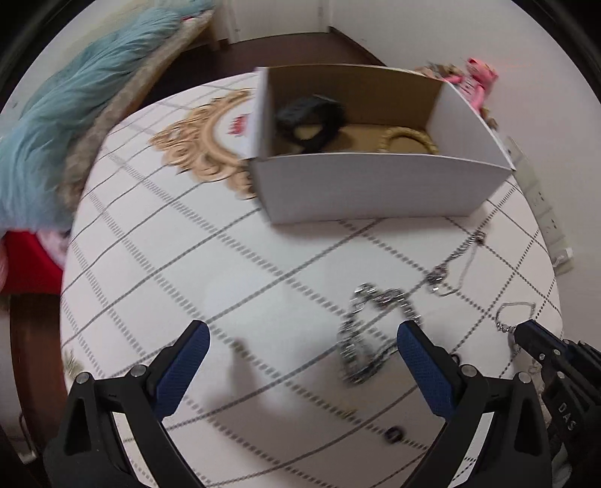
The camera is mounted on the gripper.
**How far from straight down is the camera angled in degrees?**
about 23°

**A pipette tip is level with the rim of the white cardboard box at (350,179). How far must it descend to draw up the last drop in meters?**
about 0.07 m

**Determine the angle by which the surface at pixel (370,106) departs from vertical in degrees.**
about 4°

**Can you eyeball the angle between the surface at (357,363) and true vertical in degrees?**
about 88°

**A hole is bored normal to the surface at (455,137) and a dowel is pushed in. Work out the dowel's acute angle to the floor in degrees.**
about 2°

